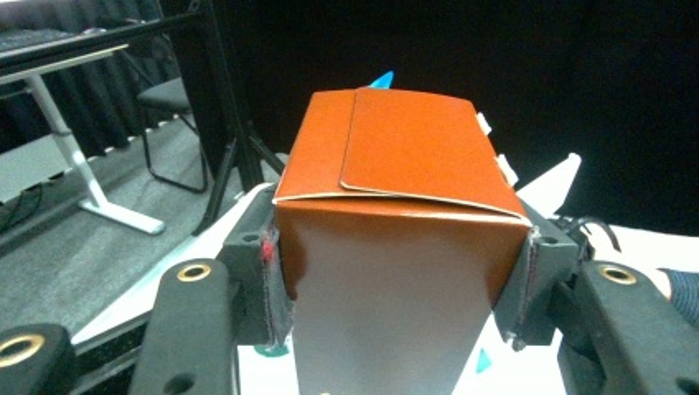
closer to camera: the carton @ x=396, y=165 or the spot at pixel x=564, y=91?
The carton @ x=396, y=165 is nearer.
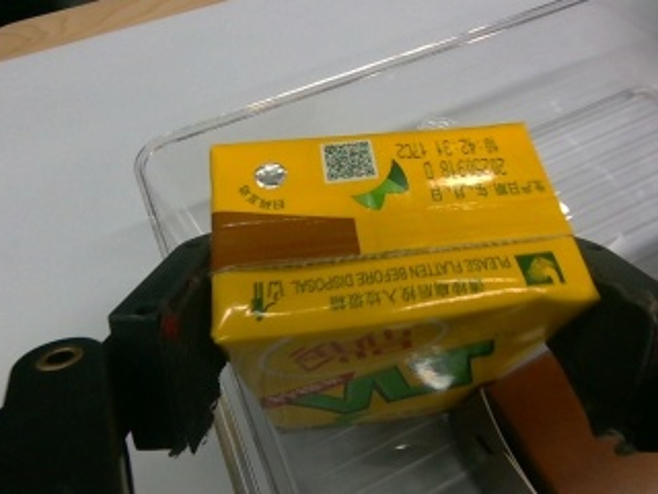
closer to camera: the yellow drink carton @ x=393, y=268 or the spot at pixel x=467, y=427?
The yellow drink carton @ x=393, y=268 is nearer.
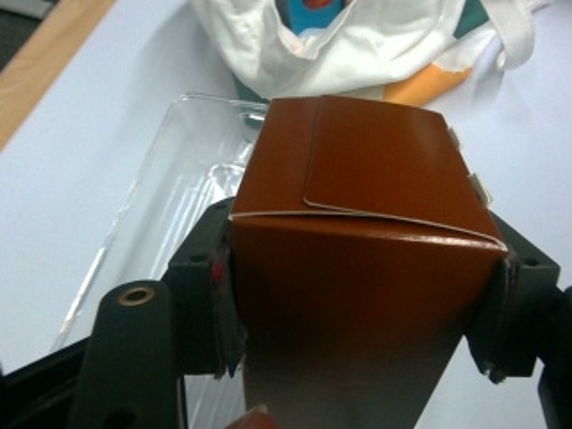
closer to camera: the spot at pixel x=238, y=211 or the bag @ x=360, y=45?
The spot at pixel x=238, y=211 is nearer.
